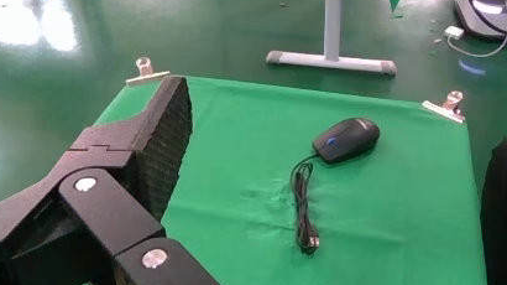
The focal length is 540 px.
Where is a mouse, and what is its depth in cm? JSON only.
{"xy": [349, 140], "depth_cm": 84.2}
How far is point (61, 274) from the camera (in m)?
0.101
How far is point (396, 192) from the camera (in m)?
0.790
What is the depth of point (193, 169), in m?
0.806
